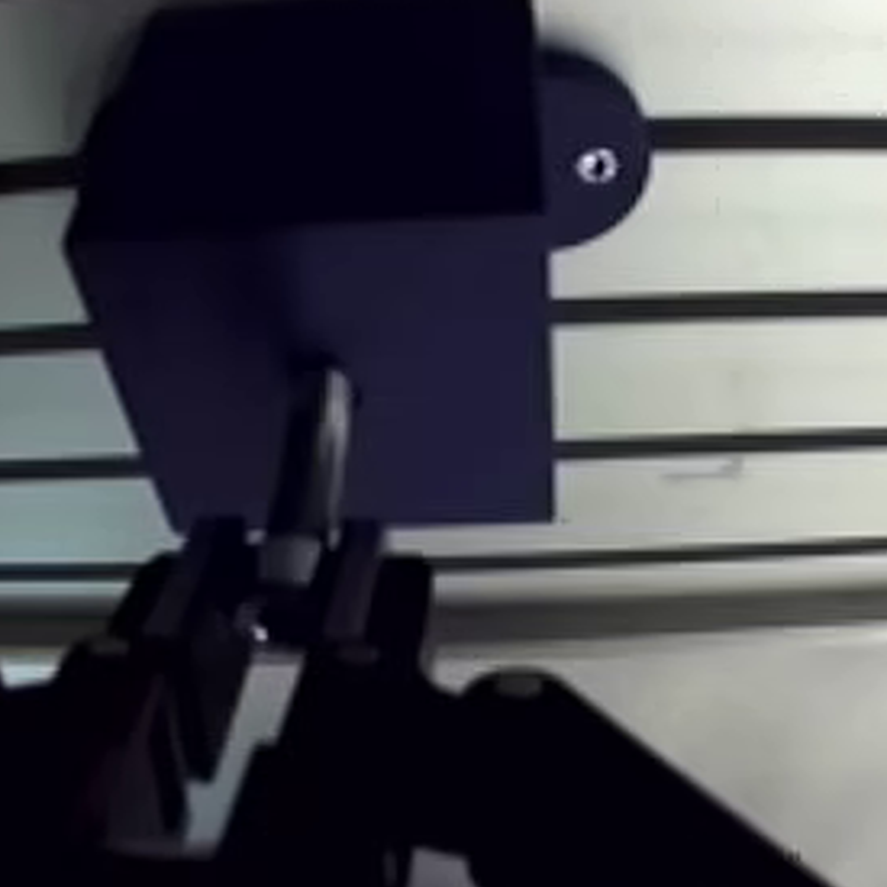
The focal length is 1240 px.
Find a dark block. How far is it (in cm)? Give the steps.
Position in the image: (311, 230)
Opposite edges: (76, 269), (546, 251)
Apparent span = sqrt((546 - 76)**2 + (269 - 251)**2) = 470 px
Real span ~ 7.2 cm
Depth = focal length * real span / apparent span = 1240 * 7.2 / 470 = 19.0 cm
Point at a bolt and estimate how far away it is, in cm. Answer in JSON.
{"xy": [598, 166], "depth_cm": 24.2}
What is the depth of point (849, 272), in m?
0.278
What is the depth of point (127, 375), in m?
0.199
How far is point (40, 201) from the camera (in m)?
0.257
